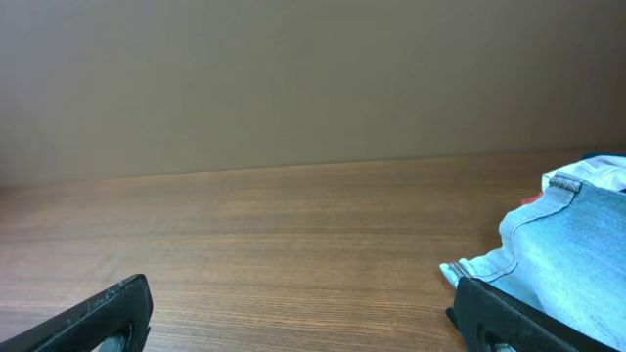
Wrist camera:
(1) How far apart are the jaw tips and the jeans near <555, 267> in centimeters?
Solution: 27.6
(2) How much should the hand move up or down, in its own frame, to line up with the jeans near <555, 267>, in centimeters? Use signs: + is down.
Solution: 11.3
